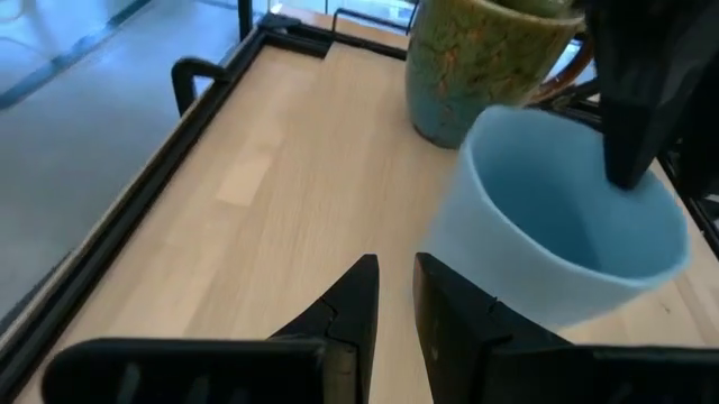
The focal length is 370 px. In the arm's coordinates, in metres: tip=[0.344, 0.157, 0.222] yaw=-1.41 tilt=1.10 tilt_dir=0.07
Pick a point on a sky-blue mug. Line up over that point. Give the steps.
Sky-blue mug: pixel (551, 226)
Spot straight below the gripper: (352, 366)
Error right in the image ≈ 0.097 m
Error up in the image ≈ 0.061 m
Image right, in the arm's axes = (cos(yaw), sin(yaw)) = (cos(-1.41), sin(-1.41)) = (0.160, -0.987)
Image up, in the arm's axes = (-sin(yaw), cos(yaw)) = (0.987, 0.160)
Move = error right * image right + error up * image up = 0.097 * (0.160, -0.987) + 0.061 * (0.987, 0.160) = (0.076, -0.086) m
Target = tip + move = (0.344, 0.157) + (0.076, -0.086) = (0.420, 0.071) m
Distance to move = sqrt(0.076^2 + (-0.086)^2) = 0.115 m
Lined up to begin with (within 0.02 m)? 0.115 >= 0.02, so no
